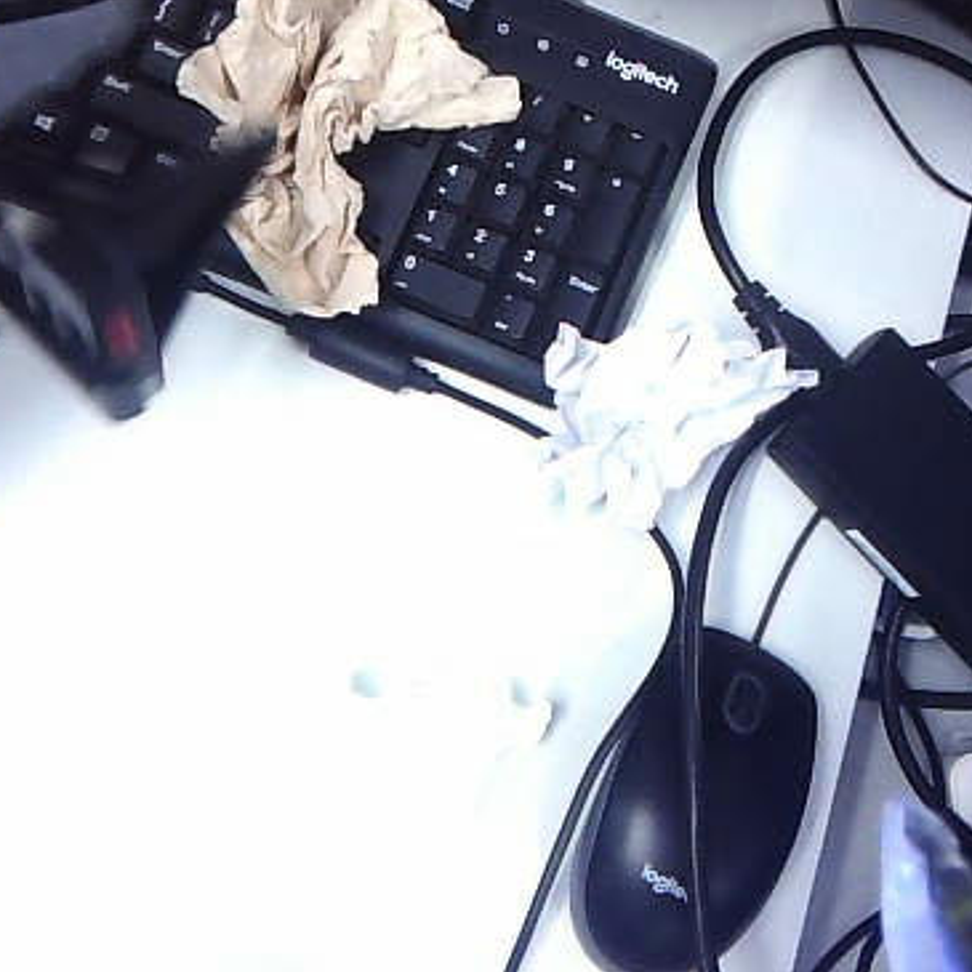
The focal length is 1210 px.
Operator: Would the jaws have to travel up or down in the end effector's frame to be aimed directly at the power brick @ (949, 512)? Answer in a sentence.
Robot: For pointing at the power brick @ (949, 512), the required vertical shift in the gripper frame is down.
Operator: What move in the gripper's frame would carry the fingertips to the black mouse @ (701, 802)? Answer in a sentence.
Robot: Using the gripper's own axes, the move from the fingertips to the black mouse @ (701, 802) is 5.6 cm to the right, 21.7 cm down and 18.1 cm forward.
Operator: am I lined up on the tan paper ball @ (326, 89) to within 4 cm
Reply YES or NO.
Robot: NO.
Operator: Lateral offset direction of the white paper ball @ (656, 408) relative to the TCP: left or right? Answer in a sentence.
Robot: To bring the tool in line with the white paper ball @ (656, 408), nudge it right.
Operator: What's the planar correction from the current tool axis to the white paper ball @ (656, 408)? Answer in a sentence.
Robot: The sideways and vertical offset from the gripper's axis to the white paper ball @ (656, 408) is 4.5 cm to the right and 14.2 cm down.
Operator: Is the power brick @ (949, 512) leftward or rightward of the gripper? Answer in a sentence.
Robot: Relative to my fingers, the power brick @ (949, 512) is on my right.
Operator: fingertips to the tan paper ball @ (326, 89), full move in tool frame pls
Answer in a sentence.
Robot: Using the gripper's own axes, the move from the fingertips to the tan paper ball @ (326, 89) is 6.7 cm to the left, 4.9 cm down and 33.1 cm forward.
